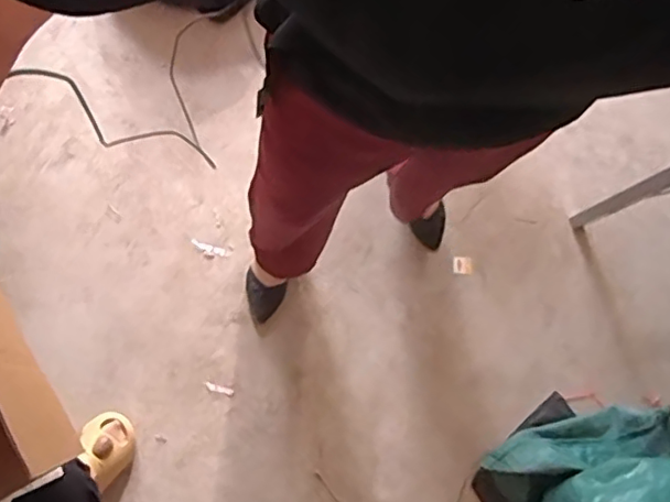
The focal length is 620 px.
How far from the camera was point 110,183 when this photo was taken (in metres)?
1.436

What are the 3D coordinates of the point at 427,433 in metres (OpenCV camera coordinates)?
(0.196, 0.407, 1.421)

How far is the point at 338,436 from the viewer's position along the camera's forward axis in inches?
53.56

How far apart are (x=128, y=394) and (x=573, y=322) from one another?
3.494 ft

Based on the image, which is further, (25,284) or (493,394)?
(493,394)

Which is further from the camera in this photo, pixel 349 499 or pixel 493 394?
pixel 493 394

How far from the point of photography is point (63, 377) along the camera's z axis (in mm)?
1290

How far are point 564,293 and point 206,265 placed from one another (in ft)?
2.846

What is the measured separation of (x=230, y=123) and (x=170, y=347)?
22.66 inches

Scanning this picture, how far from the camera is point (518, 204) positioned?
160.3cm

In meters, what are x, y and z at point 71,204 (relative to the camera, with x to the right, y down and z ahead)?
(-0.638, -0.113, 1.419)

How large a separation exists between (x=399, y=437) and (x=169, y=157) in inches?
32.87

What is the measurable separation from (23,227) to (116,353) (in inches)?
15.09

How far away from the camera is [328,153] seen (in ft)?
2.302

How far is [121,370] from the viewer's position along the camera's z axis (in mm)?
1329

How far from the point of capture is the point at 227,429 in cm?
134.8

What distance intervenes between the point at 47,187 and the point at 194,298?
0.455 m

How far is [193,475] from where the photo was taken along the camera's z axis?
1311 millimetres

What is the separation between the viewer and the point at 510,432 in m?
1.474

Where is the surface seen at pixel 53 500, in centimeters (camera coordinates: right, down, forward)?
(-41.0, 36.4, 84.3)

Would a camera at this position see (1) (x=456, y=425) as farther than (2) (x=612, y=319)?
No
